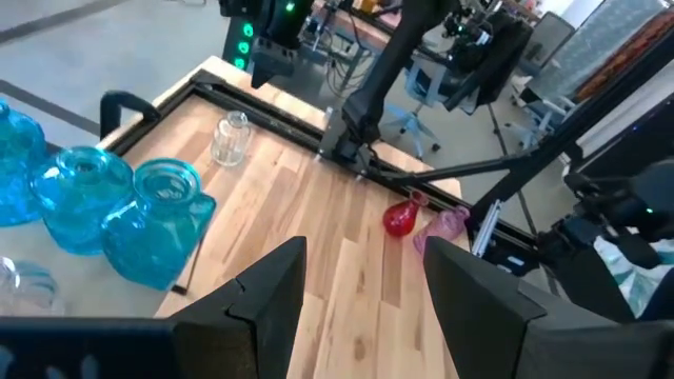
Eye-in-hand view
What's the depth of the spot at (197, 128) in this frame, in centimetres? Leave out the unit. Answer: 68.8
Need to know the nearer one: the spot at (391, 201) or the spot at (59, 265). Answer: spot at (59, 265)
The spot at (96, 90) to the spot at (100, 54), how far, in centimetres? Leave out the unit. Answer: 36.1
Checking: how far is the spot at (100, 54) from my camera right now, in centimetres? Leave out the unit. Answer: 200.1
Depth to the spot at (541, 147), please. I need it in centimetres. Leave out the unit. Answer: 69.2
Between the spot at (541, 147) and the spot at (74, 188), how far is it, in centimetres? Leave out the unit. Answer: 75.9
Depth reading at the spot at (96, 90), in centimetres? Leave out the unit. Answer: 179.9
